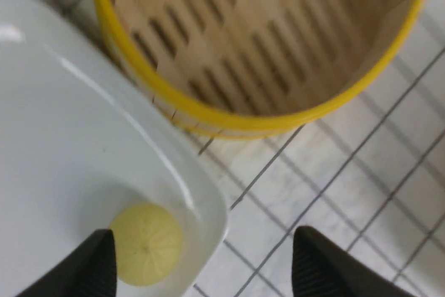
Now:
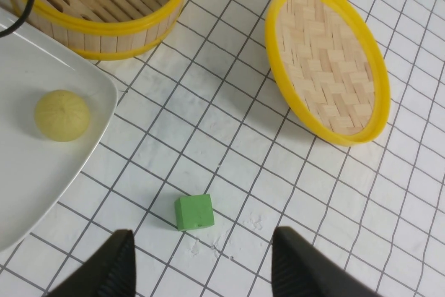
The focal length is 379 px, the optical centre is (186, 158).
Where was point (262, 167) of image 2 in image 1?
out of view
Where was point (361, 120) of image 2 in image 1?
out of view
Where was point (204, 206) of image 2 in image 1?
out of view
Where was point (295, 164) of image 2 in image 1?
out of view
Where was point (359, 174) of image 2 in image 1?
out of view
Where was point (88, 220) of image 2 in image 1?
out of view
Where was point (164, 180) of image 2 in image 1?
out of view
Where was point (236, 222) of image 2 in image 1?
out of view
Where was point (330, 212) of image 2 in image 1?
out of view
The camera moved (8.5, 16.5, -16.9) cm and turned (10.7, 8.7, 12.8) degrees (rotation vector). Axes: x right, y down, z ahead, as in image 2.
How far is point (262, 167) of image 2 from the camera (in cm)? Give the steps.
Same point in image 1: out of view, so can't triangulate
Depth ≈ 48.0 cm
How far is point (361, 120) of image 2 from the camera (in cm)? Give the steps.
Same point in image 1: out of view, so can't triangulate
Depth ≈ 52.1 cm
